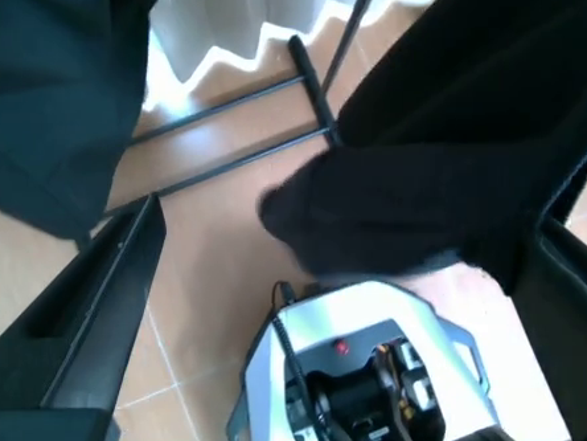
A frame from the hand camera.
<question>From this vantage point, how far off is the point at 243,235?</question>
<answer>1.23 m</answer>
<question>Can you tell how far the point at 220,289 is from the camera?</question>
<answer>1.21 m</answer>
<question>I'd like to know the distance between the point at 5,65 and the point at 220,289.</question>
<answer>0.94 m</answer>
<question>What's the range from the camera to the point at 258,183?</question>
<answer>1.24 m</answer>
<question>If I drew a straight line from the point at 183,159 to the point at 12,13, how long would it be?</question>
<answer>0.93 m</answer>
<question>please estimate depth for the point at 232,150</question>
<answer>1.25 m</answer>
